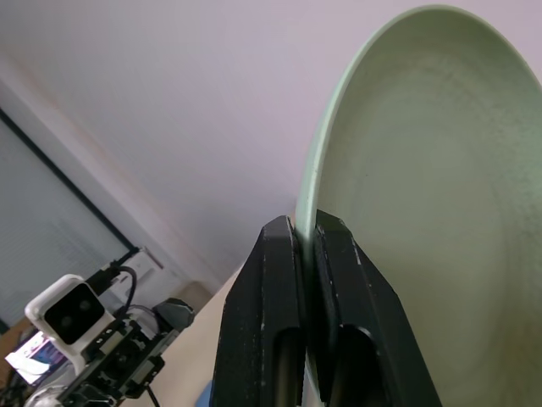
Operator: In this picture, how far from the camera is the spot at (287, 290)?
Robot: 6.5 centimetres
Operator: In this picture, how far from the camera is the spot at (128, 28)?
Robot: 89.8 centimetres
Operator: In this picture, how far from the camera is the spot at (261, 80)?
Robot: 79.2 centimetres
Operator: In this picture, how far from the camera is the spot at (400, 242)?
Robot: 13.4 centimetres
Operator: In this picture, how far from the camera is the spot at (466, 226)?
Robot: 16.0 centimetres
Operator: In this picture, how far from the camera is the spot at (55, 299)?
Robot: 26.5 centimetres
